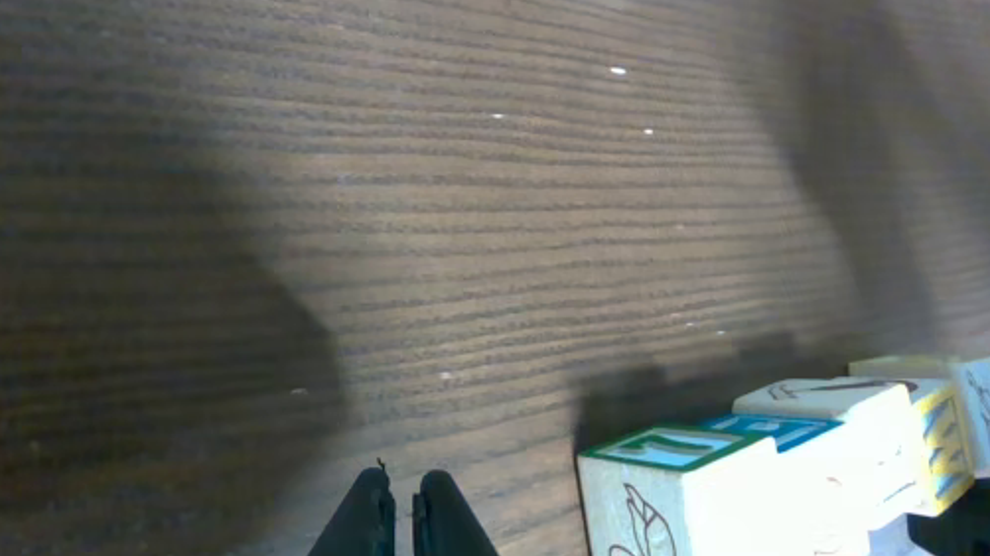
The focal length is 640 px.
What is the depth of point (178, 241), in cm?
10.5
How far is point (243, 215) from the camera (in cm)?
11.1
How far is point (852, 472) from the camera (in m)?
0.142
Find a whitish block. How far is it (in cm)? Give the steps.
Position in the image: (687, 486)
Edges: (589, 531), (794, 523)
Apparent size = √((794 − 589)² + (531 − 523)²) = 205 px
Real size ≈ 4.0 cm
Depth = focal length × real size ÷ apparent size = 640 × 4.0 ÷ 205 = 12.5 cm
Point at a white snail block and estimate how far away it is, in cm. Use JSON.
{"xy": [876, 462], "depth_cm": 14.7}
